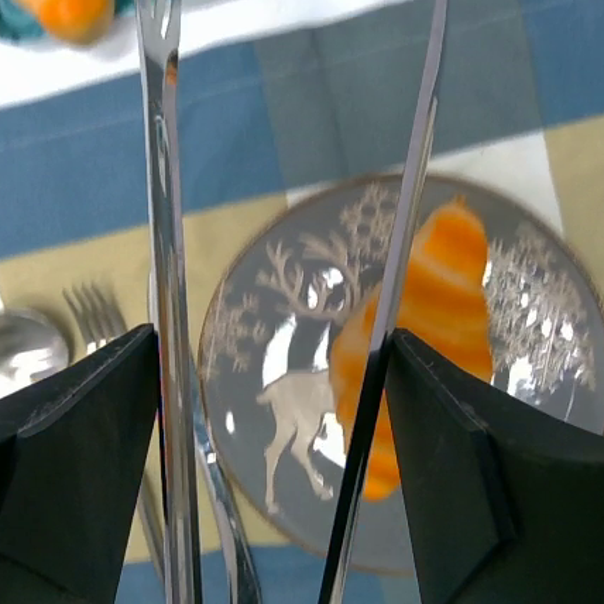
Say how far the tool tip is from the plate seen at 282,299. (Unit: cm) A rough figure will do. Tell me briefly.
That's about 15 cm.

